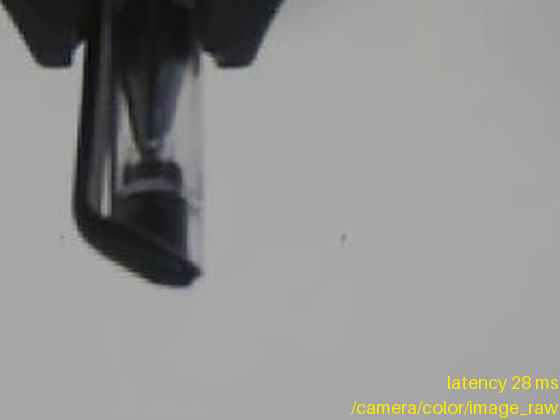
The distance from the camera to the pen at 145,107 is 10 centimetres.
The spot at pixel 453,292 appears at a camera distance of 48 centimetres.
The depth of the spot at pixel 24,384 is 49 centimetres.
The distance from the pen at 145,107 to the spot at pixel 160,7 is 1 centimetre.
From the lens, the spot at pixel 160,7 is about 11 centimetres away.
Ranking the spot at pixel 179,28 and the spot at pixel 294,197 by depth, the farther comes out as the spot at pixel 294,197.
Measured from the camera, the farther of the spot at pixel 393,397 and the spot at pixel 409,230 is the spot at pixel 393,397.
